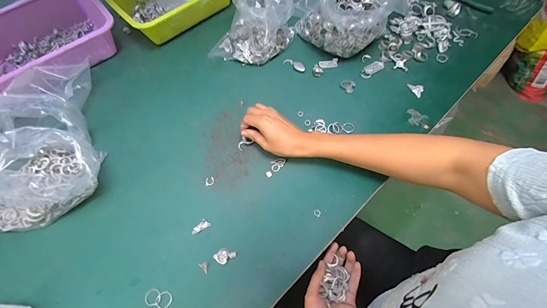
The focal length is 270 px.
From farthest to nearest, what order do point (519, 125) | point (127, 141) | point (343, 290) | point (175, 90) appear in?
point (519, 125)
point (175, 90)
point (127, 141)
point (343, 290)

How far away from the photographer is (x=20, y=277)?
1.304 feet

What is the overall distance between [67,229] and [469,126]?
162.3 centimetres

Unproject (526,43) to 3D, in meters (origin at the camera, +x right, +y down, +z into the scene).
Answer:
(1.130, -0.495, 1.223)

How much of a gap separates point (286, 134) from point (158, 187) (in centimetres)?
23.2

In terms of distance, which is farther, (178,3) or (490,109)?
(490,109)

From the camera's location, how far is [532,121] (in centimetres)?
135.9

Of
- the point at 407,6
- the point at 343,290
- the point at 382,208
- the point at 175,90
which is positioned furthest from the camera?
the point at 382,208

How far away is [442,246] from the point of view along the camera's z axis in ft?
3.49

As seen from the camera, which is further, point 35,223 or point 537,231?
point 35,223

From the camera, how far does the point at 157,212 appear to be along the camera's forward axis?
0.44 meters

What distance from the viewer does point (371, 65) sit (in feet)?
1.84

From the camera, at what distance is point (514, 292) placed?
19.9 centimetres

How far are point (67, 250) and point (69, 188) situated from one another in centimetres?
9.5

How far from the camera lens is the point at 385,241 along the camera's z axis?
0.60 metres

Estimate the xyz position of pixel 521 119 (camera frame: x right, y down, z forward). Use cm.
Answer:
(123.8, -17.4, 136.5)

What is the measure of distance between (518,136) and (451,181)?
1.39 meters

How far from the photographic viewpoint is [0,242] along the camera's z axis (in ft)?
1.39

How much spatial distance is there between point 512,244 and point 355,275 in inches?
8.47

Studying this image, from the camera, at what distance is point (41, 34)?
63.5cm

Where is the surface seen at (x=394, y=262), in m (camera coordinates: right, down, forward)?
(0.246, 0.222, 0.559)

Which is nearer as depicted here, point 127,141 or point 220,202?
point 220,202

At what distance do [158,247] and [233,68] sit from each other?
0.38 meters
